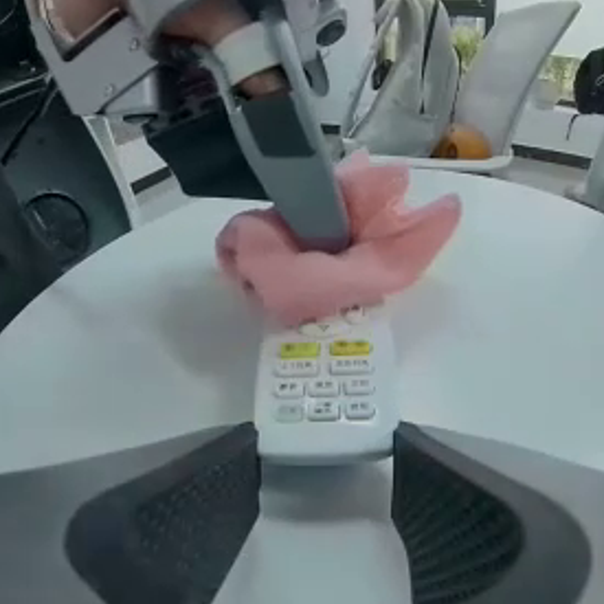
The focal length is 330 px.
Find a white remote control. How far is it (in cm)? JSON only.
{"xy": [326, 396], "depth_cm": 11.2}
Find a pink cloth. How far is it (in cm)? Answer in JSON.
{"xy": [297, 286], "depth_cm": 13.5}
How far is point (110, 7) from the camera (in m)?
0.10
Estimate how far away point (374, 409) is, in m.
0.11
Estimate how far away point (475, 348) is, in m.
0.15
